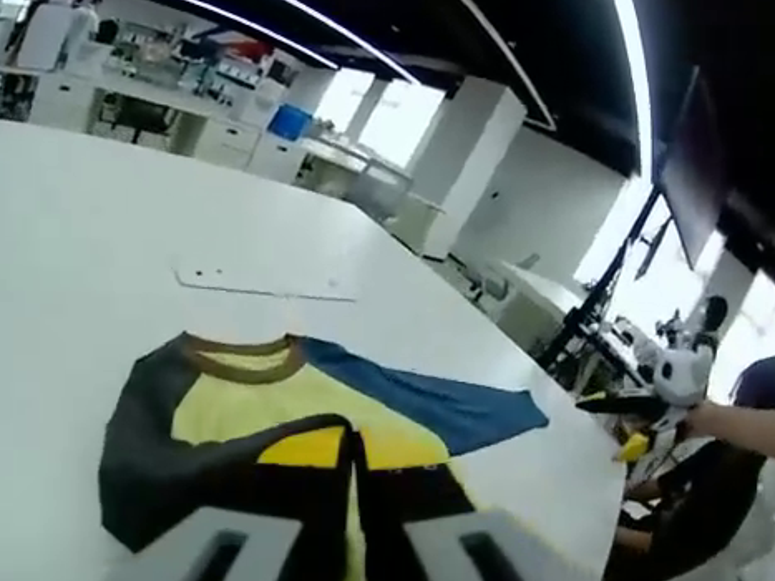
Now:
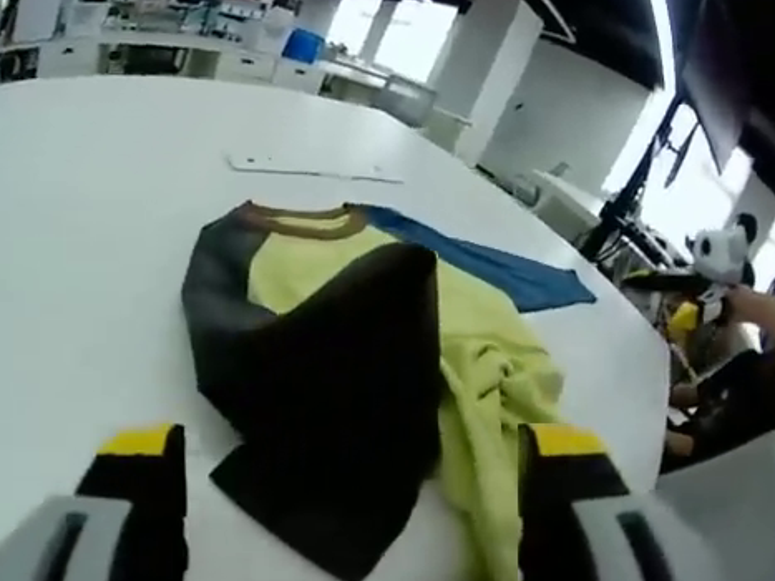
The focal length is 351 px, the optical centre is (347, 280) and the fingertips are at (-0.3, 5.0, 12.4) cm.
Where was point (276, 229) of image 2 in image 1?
[208, 370]
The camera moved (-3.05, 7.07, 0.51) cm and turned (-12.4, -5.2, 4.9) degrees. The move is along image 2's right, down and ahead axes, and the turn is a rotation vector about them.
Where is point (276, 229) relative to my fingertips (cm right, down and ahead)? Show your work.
Same point in image 1: (208, 370)
Lens distortion: too large to triangulate
Depth ≈ 31.5 cm
Right of the camera ≈ -6.5 cm
Down from the camera ≈ -4.7 cm
Offset = (right, down, depth) - fingertips = (-6.5, -4.7, 31.5) - (-0.3, 5.0, 12.4) = (-6.2, -9.7, 19.1) cm
If I closed now, would that point be between the fingertips? no
